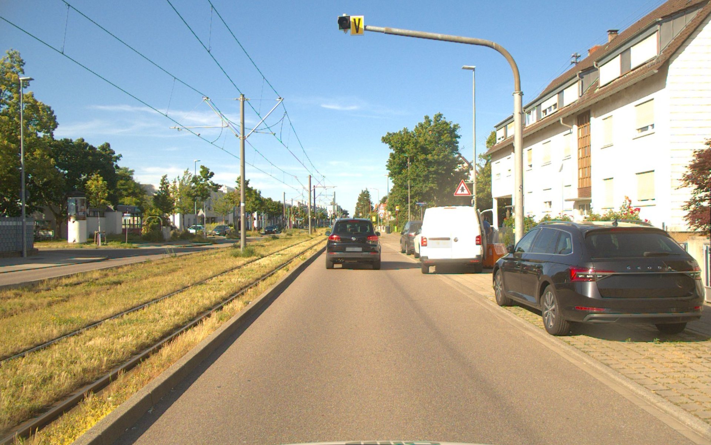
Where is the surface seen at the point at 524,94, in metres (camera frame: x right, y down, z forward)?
(3.62, -2.63, 13.21)

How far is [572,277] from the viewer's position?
7.68 metres

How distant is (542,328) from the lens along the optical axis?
8.55 metres

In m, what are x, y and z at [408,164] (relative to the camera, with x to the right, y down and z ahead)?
(5.34, -5.91, 68.24)

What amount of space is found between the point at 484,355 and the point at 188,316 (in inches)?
207

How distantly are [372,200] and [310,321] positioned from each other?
60742 millimetres

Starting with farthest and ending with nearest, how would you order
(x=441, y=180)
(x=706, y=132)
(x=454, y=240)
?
1. (x=441, y=180)
2. (x=706, y=132)
3. (x=454, y=240)

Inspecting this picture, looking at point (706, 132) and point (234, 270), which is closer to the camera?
point (234, 270)

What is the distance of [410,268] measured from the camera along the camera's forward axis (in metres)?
20.4

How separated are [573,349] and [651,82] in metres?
20.3

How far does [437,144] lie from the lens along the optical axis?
64.8 m

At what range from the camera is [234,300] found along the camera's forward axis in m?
12.1

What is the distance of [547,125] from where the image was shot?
34552 mm

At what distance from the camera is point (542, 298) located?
8.61m

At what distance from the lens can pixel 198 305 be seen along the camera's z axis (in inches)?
439

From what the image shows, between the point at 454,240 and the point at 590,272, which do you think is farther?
the point at 454,240

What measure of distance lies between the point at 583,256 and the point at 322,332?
141 inches

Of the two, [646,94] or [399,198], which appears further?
[399,198]

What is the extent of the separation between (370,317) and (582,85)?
87.3 feet

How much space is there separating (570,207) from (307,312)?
86.7 ft

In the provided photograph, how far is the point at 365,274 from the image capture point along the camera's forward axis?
17.7 m

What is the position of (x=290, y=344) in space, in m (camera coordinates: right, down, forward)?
(-0.89, 1.50, 7.51)

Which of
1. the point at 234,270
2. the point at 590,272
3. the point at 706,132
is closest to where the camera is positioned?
the point at 590,272
